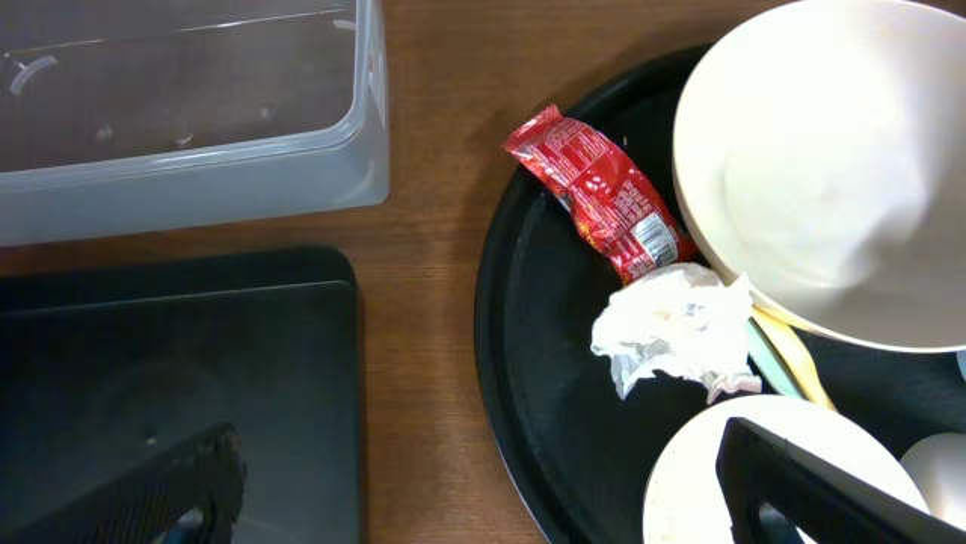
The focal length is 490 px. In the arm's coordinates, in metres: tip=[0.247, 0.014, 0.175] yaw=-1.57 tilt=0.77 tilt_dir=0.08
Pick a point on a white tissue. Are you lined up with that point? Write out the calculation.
White tissue: at (669, 327)
Where the gripper would land if it went straight down: (505, 437)
Offset right in the image ~ 0.083 m
Offset up in the image ~ 0.053 m
Image right, in the arm's axes = (cos(yaw), sin(yaw)) = (cos(-1.57), sin(-1.57)) = (0.001, -1.000)
Image up, in the arm's axes = (-sin(yaw), cos(yaw)) = (1.000, 0.001)
Move = offset right * image right + offset up * image up = 0.083 * (0.001, -1.000) + 0.053 * (1.000, 0.001) = (0.053, -0.083) m
Target = tip + move = (0.247, 0.014) + (0.053, -0.083) = (0.300, -0.069) m
Distance to move = sqrt(0.053**2 + (-0.083)**2) = 0.098 m
Lined up (within 0.02 m)? 0.098 >= 0.02, so no
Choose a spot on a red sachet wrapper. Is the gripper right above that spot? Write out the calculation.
Red sachet wrapper: at (625, 224)
Where the gripper would land if it went straight down: (505, 437)
Offset right in the image ~ 0.067 m
Offset up in the image ~ 0.112 m
Image right, in the arm's axes = (cos(yaw), sin(yaw)) = (cos(-1.57), sin(-1.57)) = (0.001, -1.000)
Image up, in the arm's axes = (-sin(yaw), cos(yaw)) = (1.000, 0.001)
Move = offset right * image right + offset up * image up = 0.067 * (0.001, -1.000) + 0.112 * (1.000, 0.001) = (0.112, -0.067) m
Target = tip + move = (0.247, 0.014) + (0.112, -0.067) = (0.359, -0.053) m
Distance to move = sqrt(0.112**2 + (-0.067)**2) = 0.131 m
Lined up (within 0.02 m)? 0.131 >= 0.02, so no
